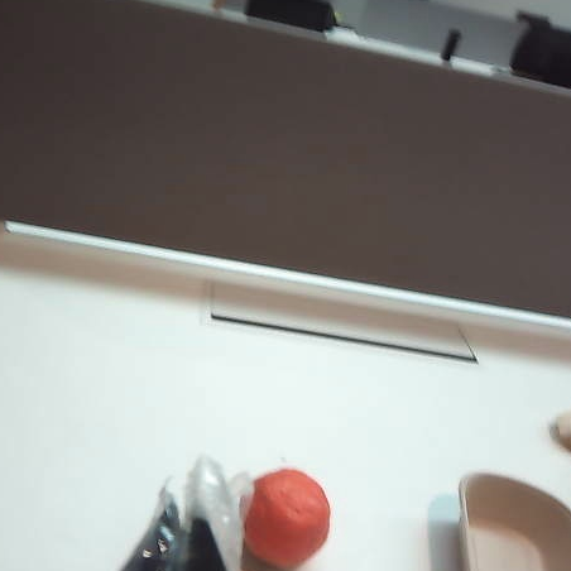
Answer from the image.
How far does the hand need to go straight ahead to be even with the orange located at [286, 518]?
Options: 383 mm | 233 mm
233 mm
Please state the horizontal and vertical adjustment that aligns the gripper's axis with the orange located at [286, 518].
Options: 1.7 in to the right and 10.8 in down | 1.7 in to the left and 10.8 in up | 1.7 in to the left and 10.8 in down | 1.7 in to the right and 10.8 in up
1.7 in to the right and 10.8 in down
